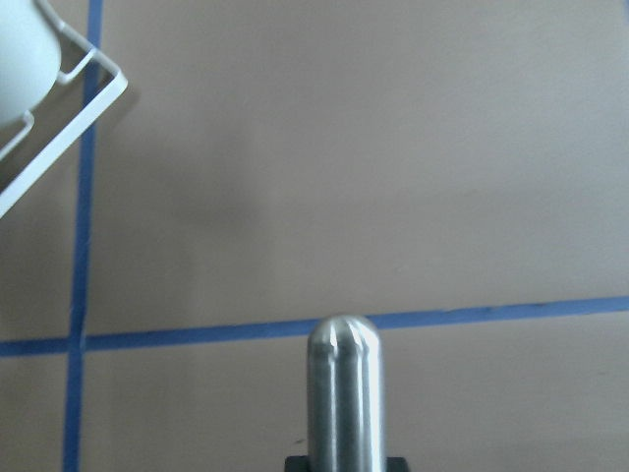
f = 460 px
I want to know how far point (565, 198) is from point (164, 232). I need it in cm. No need to be exact. -> Around 27 cm
Please report the distance between the lens and point (574, 127). I need it in cm. No need to be exact. -> Around 33 cm
how far away is point (565, 198) from the camera in this shot
I need it in cm. No need to be exact. -> Around 31 cm
How far into the scene is point (508, 15), counting from the camera? I need it in cm. No need to be exact. -> Around 34 cm
